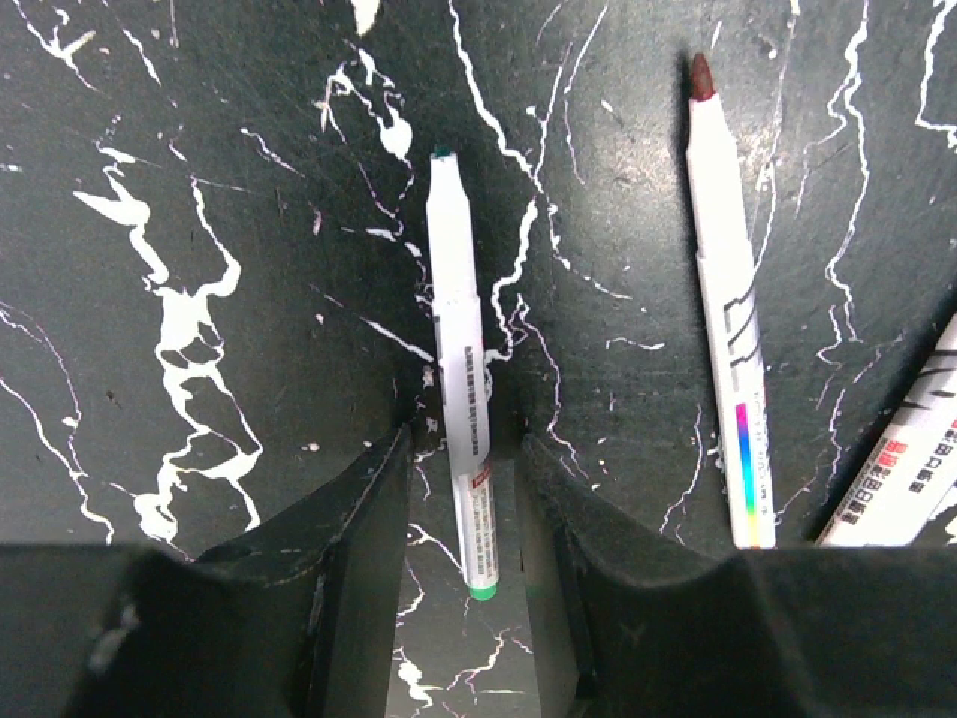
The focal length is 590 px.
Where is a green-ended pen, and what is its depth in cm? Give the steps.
Position in the image: (456, 344)
Opposite edges: (439, 377), (486, 373)
Span in the image = sqrt((486 - 439)^2 + (377 - 373)^2) = 47 px
Physical span: about 1.0 cm
Depth = focal length * physical span / span in the image = 590 * 1.0 / 47 = 12.6 cm
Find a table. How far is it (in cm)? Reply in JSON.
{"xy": [181, 225], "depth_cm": 11.6}
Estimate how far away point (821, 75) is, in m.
0.099
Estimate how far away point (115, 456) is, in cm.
15.4
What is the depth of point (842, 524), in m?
0.157
